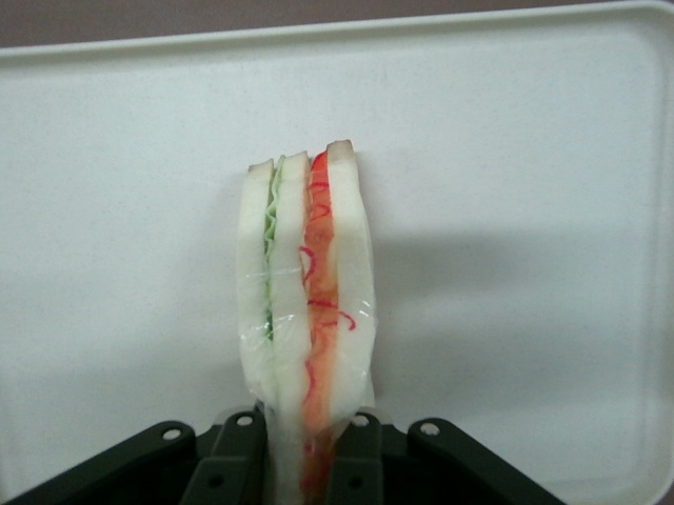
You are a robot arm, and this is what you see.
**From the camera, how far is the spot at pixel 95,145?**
Around 19.5 centimeters.

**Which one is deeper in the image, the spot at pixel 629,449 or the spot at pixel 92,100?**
The spot at pixel 629,449.

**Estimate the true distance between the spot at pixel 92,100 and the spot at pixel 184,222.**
Around 7.0 centimeters.

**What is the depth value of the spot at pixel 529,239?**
Around 20.6 centimeters.

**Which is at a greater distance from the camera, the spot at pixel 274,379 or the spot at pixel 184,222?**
The spot at pixel 184,222.

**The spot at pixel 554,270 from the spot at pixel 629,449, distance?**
Around 11.6 centimeters.

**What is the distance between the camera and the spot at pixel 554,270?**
Around 20.9 centimeters.

